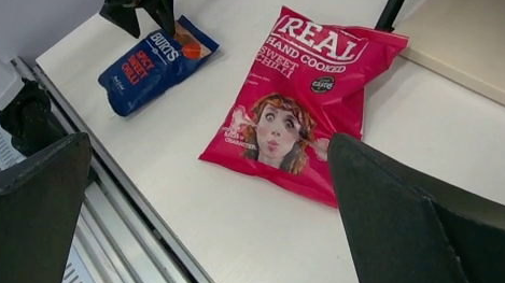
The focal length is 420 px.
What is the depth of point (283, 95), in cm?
54.9
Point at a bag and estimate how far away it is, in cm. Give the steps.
Pixel: (299, 97)
Edges: (247, 74), (362, 124)
Apparent size = √((362 - 247)² + (124 - 74)²) = 125 px
Physical size ≈ 16.1 cm
Depth = focal length × physical size / apparent size = 420 × 16.1 / 125 = 54.1 cm
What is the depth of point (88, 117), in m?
0.705
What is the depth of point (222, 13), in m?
0.764
